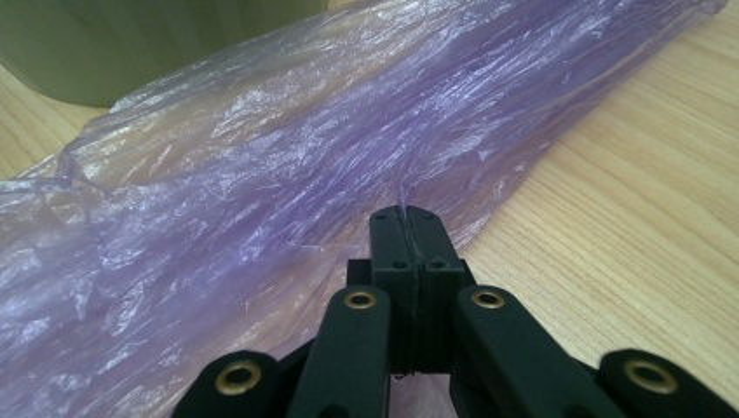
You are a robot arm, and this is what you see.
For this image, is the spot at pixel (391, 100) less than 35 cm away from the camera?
yep
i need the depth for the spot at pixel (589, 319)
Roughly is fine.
11 cm
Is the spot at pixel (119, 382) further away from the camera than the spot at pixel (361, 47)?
nope
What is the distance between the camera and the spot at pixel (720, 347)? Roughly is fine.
11 cm
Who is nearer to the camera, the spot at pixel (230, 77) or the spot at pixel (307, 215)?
the spot at pixel (307, 215)
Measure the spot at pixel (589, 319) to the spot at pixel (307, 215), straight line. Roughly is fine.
9 cm
